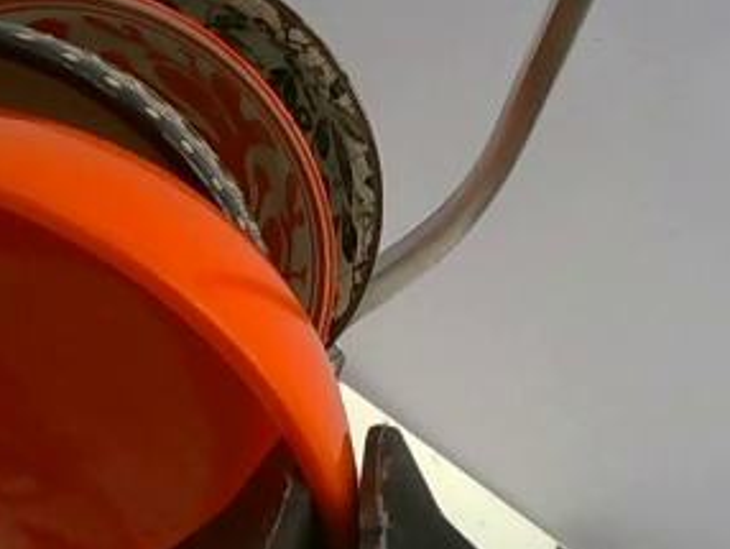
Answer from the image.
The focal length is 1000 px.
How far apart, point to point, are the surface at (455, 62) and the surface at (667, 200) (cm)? I get 11.6 cm.
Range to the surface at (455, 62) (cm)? Maybe 38.7 cm.
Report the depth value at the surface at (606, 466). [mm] Depth: 535 mm.
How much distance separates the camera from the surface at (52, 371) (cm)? Close to 16.5 cm.
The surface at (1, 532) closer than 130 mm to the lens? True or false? False
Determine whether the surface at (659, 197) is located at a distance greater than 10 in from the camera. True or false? True
